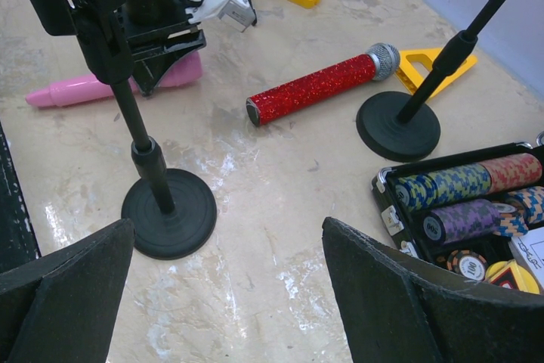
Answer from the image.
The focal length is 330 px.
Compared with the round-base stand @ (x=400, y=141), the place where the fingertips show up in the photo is lower.
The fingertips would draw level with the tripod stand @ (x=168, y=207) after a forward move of 14.6 cm.
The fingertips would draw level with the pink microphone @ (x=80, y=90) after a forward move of 30.4 cm.
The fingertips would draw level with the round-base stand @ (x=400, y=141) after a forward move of 24.8 cm.
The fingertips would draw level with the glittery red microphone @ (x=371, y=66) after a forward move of 34.3 cm.
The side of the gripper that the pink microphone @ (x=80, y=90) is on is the left.
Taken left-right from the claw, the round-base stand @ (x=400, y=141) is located 22.4 cm to the right.
